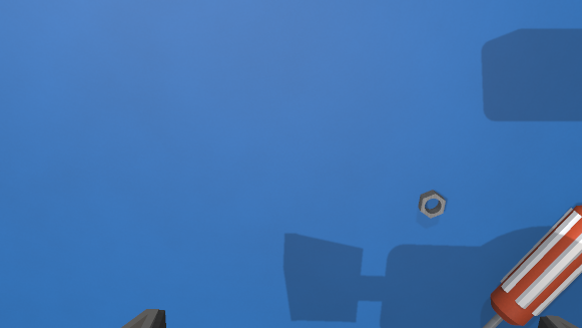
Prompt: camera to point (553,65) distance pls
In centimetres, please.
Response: 20.2 centimeters, roughly.

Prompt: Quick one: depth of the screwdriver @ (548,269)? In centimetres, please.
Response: About 21.0 centimeters.

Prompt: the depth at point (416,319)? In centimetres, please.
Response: 23.9 centimeters, roughly.

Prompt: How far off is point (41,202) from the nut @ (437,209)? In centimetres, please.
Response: I get 16.8 centimeters.

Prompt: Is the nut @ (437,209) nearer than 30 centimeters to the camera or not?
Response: Yes.

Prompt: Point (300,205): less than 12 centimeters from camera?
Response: No.

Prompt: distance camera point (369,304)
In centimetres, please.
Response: Somewhere near 23.7 centimeters.

